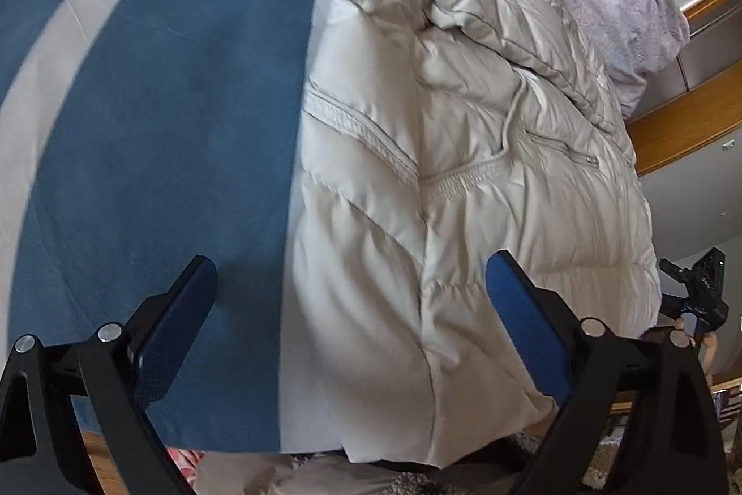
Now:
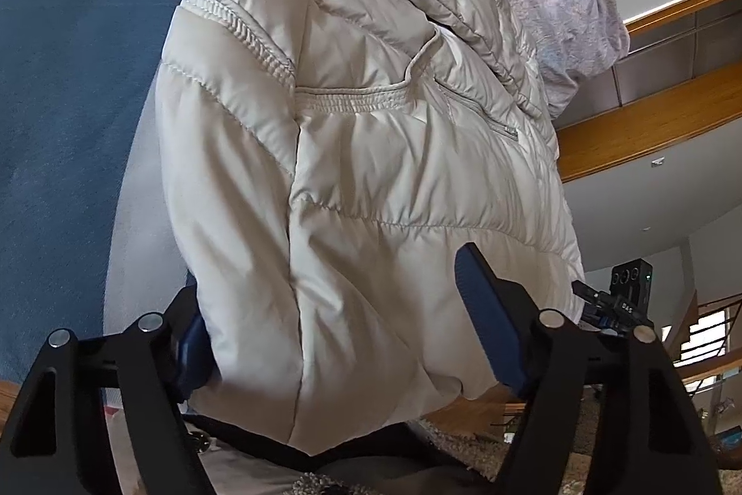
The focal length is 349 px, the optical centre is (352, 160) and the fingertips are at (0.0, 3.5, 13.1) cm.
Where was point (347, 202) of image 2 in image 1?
[464, 275]
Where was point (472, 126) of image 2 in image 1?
[560, 171]
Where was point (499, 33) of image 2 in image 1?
[572, 60]
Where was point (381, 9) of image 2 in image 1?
[475, 74]
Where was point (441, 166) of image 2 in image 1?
[538, 222]
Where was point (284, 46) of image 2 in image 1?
[408, 149]
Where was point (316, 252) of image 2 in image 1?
[441, 324]
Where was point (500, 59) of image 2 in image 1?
[576, 87]
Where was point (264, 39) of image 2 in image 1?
[391, 147]
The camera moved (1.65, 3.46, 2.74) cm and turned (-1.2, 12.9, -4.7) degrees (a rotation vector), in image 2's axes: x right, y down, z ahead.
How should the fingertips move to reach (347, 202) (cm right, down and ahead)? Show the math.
Same point in image 1: (464, 275)
Lens distortion: too large to triangulate
Estimated depth: about 12.6 cm
Right of the camera = (x - centre x) * depth / focal length = (347 - 352) * 12.6 / 349 = -0.2 cm
Down from the camera = (y - centre y) * depth / focal length = (202 - 160) * 12.6 / 349 = 1.5 cm
Offset = (right, down, depth) - fingertips = (-0.2, 1.5, 12.6) - (0.0, 3.5, 13.1) = (-0.2, -2.0, -0.5) cm
Between the fingers? no
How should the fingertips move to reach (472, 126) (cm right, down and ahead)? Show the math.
Same point in image 1: (560, 171)
Lens distortion: too large to triangulate
Estimated depth: about 21.8 cm
Right of the camera: about 7.8 cm
Down from the camera: about -2.3 cm
Offset = (right, down, depth) - fingertips = (7.8, -2.3, 21.8) - (0.0, 3.5, 13.1) = (7.8, -5.8, 8.7) cm
Between the fingers? no
